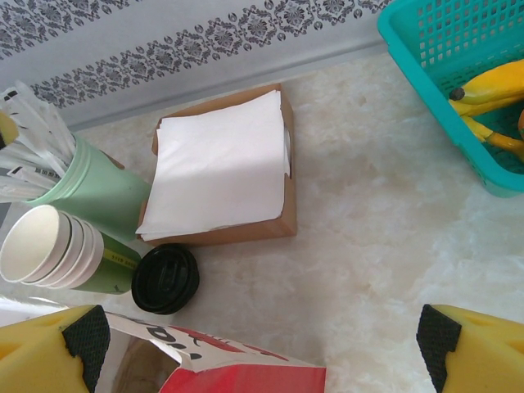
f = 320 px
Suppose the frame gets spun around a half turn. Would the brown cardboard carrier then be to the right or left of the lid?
Left.

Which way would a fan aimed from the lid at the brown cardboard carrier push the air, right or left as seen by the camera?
Right.

